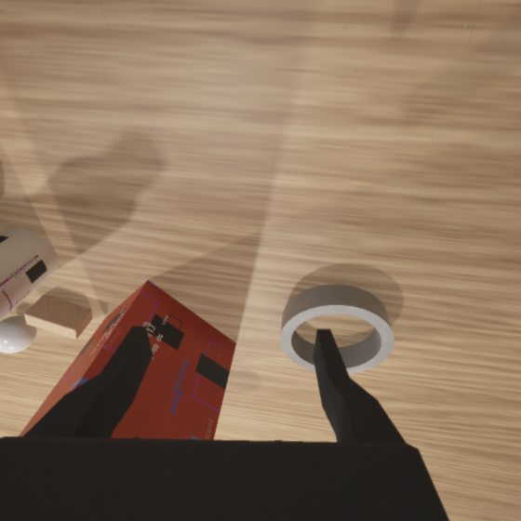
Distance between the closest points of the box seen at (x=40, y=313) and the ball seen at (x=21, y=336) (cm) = 3.1
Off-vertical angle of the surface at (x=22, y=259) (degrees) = 0
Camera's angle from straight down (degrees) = 38
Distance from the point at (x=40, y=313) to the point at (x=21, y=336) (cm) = 5.4
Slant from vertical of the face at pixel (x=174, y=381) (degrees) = 0
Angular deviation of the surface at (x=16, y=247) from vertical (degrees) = 0
